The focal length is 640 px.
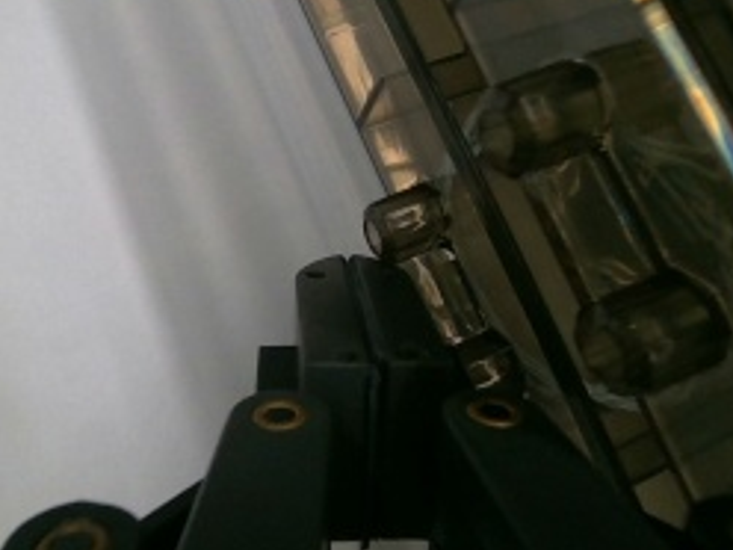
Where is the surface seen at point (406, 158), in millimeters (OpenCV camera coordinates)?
(7, -20, 112)

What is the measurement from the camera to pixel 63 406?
4.06 inches

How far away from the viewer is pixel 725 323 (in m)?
0.068

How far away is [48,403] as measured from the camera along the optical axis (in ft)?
0.337

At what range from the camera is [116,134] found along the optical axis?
11.5 cm

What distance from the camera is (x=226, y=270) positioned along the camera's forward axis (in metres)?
0.115

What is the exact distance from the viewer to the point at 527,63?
81mm

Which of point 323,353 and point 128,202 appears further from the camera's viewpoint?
point 128,202

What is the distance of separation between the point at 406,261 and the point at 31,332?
0.065 m

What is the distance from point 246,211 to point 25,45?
2.09 inches

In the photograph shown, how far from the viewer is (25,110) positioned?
0.112m

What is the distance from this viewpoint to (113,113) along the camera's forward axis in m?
0.116

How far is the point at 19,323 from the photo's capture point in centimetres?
10.4

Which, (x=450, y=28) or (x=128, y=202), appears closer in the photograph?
(x=450, y=28)

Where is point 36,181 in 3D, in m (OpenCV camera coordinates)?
(-0.060, -0.017, 0.110)

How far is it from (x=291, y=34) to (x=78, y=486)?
9.4 cm

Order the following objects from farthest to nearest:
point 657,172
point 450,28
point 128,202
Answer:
point 128,202 > point 450,28 > point 657,172

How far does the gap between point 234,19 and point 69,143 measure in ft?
0.136

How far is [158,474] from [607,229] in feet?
0.258

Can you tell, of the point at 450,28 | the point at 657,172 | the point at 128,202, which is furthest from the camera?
the point at 128,202

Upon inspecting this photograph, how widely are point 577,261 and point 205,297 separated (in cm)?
6.6

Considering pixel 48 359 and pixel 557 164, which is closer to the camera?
pixel 557 164

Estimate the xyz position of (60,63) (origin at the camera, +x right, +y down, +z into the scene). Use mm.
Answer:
(-58, -40, 115)
